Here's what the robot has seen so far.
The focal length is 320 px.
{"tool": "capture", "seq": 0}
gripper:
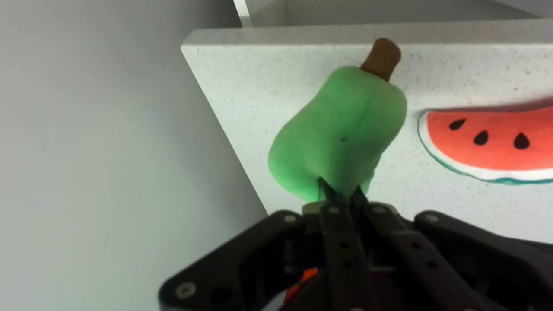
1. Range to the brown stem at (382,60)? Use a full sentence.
The image puts the brown stem at (382,60) at a depth of 160 mm.
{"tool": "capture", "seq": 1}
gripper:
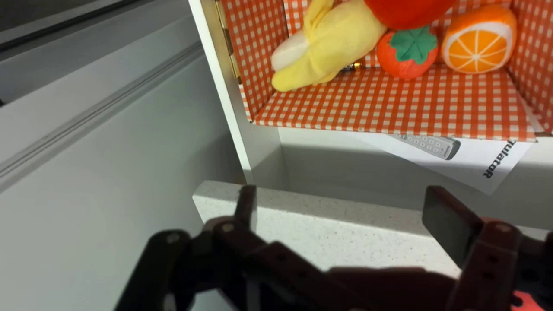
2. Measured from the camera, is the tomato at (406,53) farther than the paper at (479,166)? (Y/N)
N
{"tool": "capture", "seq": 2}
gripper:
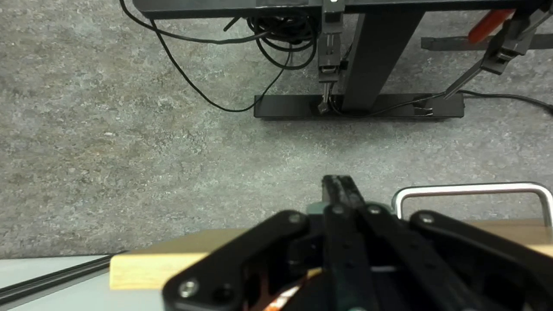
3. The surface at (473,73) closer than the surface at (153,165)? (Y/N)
Y
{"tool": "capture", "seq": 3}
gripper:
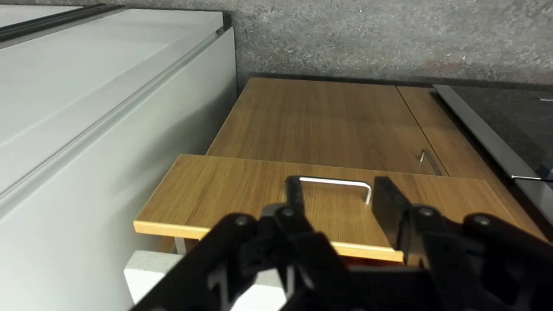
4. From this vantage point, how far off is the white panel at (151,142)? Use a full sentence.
In camera coordinates, the white panel at (151,142) has a depth of 548 mm.
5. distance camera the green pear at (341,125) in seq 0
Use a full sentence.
Measured from the camera, the green pear at (341,125) in seq 0 is 151 mm away.
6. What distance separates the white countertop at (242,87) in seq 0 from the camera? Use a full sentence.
The camera sees the white countertop at (242,87) in seq 0 at a depth of 324 mm.
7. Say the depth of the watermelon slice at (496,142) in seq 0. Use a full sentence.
Looking through the camera, the watermelon slice at (496,142) in seq 0 is about 213 mm away.
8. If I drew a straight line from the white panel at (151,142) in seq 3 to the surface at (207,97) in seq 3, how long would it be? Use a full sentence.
In the real scene, the white panel at (151,142) in seq 3 and the surface at (207,97) in seq 3 are separated by 308 mm, point to point.
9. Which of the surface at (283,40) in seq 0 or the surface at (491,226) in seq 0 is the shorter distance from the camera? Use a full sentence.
Weighing the surface at (283,40) in seq 0 against the surface at (491,226) in seq 0 for camera distance, the nearer is the surface at (283,40) in seq 0.
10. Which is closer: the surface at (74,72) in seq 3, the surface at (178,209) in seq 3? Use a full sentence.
Of the surface at (178,209) in seq 3 and the surface at (74,72) in seq 3, the one nearer the lens is the surface at (178,209) in seq 3.
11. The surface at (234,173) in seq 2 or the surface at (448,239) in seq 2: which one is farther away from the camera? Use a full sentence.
Ranking the surface at (234,173) in seq 2 and the surface at (448,239) in seq 2 by depth, the farther comes out as the surface at (234,173) in seq 2.
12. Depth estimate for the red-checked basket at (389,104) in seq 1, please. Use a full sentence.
From the lens, the red-checked basket at (389,104) in seq 1 is about 314 mm away.
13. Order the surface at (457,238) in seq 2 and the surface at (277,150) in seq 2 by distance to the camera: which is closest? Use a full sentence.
From the camera's viewpoint, the closer of the surface at (457,238) in seq 2 and the surface at (277,150) in seq 2 is the surface at (457,238) in seq 2.
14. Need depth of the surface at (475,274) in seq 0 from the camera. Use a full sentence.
Looking through the camera, the surface at (475,274) in seq 0 is about 105 mm away.
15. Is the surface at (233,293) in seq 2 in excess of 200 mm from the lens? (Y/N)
N
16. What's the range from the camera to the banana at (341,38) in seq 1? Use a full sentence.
Seen from the camera, the banana at (341,38) in seq 1 lies at a depth of 304 mm.
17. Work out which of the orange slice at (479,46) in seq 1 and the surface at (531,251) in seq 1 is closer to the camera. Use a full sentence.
Of the orange slice at (479,46) in seq 1 and the surface at (531,251) in seq 1, the camera is closer to the surface at (531,251) in seq 1.
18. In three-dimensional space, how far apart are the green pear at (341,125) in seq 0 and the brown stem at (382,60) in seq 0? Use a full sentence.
The green pear at (341,125) in seq 0 and the brown stem at (382,60) in seq 0 sit about 41 mm from each other.
